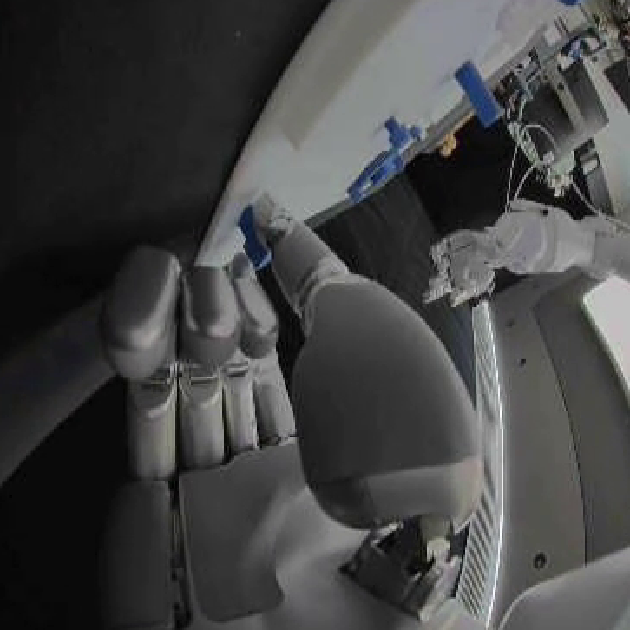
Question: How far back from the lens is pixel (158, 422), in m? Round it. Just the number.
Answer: 0.07

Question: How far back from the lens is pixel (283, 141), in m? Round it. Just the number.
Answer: 0.08

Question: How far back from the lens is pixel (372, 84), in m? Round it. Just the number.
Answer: 0.07

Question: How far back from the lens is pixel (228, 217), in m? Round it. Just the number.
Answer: 0.10

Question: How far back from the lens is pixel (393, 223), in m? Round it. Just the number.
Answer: 1.62

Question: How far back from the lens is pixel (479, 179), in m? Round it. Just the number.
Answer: 2.24

